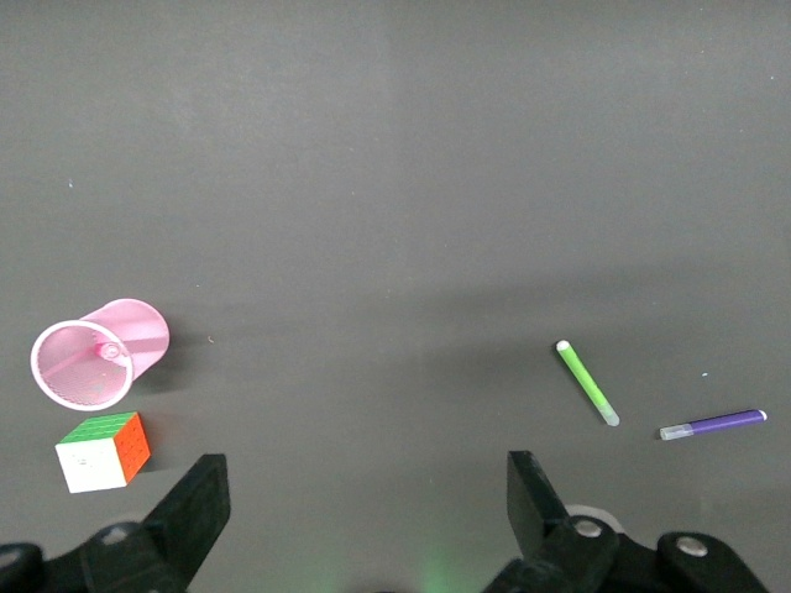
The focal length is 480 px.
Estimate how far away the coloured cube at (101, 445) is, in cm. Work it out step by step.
Actual span ≈ 8.0 cm
Edges: (97, 418), (109, 488)
Apparent span = sqrt((109 - 97)^2 + (488 - 418)^2) = 71 px
Distance = focal length * actual span / apparent span = 480 * 8.0 / 71 = 54.1 cm
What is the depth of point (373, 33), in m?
0.468
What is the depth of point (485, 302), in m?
0.545
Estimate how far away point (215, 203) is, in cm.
50.1
